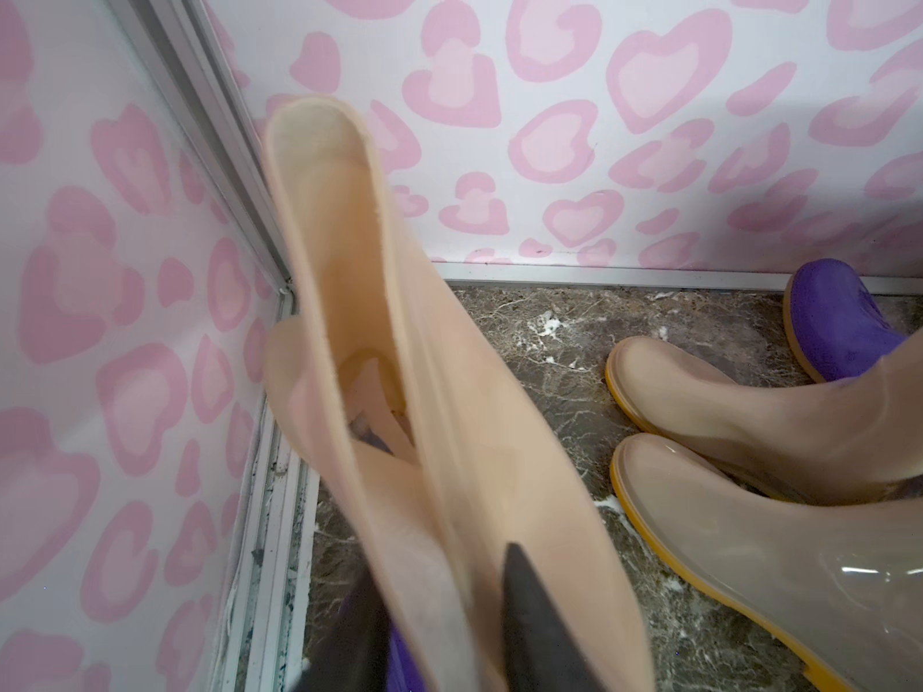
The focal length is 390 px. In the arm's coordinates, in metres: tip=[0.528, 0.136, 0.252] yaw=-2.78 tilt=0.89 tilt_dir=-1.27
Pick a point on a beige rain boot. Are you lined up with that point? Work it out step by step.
Beige rain boot: pixel (876, 585)
Where the gripper would land, going straight down: (446, 564)
Gap right in the image ~ 0.260 m
Gap up in the image ~ -0.020 m
Image right, in the arm's axes = (cos(yaw), sin(yaw)) = (cos(-2.78), sin(-2.78)) = (-0.935, -0.354)
Image up, in the arm's axes = (-sin(yaw), cos(yaw)) = (0.354, -0.935)
Move = gap right * image right + gap up * image up = 0.260 * (-0.935, -0.354) + (-0.020) * (0.354, -0.935) = (-0.250, -0.073) m
Goal = tip + move = (0.528, 0.136) + (-0.250, -0.073) = (0.278, 0.063) m
Length of the move = sqrt((-0.250)**2 + (-0.073)**2) = 0.260 m
Lined up (within 0.02 m)? 0.260 >= 0.02, so no
